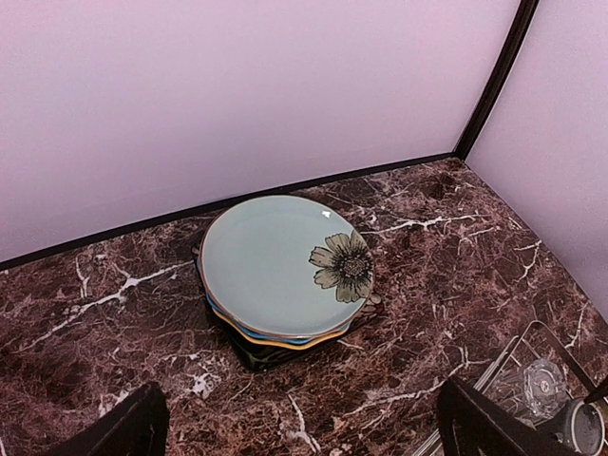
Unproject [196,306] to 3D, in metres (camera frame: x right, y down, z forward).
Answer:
(-0.121, 0.094, 0.377)

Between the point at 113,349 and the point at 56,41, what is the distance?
1.142ft

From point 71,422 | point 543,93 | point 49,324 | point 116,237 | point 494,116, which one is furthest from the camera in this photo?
point 494,116

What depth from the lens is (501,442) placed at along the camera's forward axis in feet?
0.18

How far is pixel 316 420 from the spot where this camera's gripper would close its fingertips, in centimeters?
26.2

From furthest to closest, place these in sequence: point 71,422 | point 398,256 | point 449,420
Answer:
point 398,256 → point 71,422 → point 449,420

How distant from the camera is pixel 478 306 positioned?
43.7 cm

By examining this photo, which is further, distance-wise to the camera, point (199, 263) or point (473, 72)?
point (473, 72)

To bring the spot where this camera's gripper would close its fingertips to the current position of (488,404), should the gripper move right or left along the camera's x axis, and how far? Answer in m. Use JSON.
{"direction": "right", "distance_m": 0.049}

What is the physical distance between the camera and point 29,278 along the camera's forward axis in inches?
13.68

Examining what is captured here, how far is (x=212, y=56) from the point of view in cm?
35.0

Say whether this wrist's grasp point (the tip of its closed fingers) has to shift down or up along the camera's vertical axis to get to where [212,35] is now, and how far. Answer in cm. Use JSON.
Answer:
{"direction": "up", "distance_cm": 28.2}

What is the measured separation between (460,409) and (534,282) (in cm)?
57.4

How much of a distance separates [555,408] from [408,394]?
0.569ft

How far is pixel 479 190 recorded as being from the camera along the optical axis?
2.135 ft

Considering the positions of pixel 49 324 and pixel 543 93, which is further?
pixel 543 93

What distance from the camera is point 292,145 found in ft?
1.70

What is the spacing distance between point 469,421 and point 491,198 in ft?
2.31

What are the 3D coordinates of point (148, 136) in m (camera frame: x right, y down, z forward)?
(-0.192, -0.121, 0.385)

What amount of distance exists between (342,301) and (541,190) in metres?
0.61

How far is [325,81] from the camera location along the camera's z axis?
45.5 centimetres

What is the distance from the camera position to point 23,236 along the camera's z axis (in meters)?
0.36

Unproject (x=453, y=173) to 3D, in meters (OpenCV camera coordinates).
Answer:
(0.359, -0.127, 0.677)

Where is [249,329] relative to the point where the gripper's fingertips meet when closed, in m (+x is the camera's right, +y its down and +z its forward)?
(-0.046, 0.040, 0.202)

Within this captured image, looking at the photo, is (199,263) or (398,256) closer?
(199,263)

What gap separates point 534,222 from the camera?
646mm

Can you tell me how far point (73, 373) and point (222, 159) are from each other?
357mm
